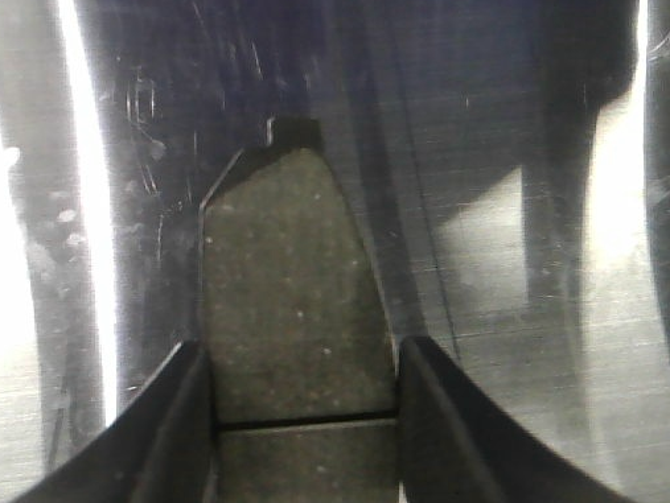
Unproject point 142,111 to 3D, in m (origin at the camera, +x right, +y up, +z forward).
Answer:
(-0.077, 0.056, 0.256)

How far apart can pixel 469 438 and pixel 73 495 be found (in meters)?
0.048

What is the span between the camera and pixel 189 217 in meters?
0.254

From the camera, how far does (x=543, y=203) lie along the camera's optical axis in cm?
25.6

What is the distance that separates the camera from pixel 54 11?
25.7 cm

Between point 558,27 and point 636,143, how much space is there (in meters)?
0.058

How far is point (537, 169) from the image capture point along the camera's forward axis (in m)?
0.259

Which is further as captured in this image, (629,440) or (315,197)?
(629,440)

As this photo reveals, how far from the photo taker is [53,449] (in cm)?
23.5

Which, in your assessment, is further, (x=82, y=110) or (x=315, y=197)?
(x=82, y=110)

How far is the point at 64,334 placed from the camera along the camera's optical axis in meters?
0.243

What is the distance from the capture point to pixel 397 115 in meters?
0.257

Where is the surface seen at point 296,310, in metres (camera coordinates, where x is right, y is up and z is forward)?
(-0.007, -0.011, 0.121)

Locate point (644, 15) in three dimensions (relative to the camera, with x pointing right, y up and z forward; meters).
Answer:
(0.132, 0.101, 0.282)

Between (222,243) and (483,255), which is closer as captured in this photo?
(222,243)

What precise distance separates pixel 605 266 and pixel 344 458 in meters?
0.171

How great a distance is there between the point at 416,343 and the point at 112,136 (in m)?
0.184

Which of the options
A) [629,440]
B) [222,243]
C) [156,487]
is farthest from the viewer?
[629,440]

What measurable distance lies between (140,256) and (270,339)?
0.145 metres

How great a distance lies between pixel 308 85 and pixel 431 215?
72 mm

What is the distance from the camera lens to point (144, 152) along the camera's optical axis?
0.255m

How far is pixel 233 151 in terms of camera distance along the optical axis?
0.845 feet

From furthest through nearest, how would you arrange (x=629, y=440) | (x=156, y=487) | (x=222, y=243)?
1. (x=629, y=440)
2. (x=222, y=243)
3. (x=156, y=487)
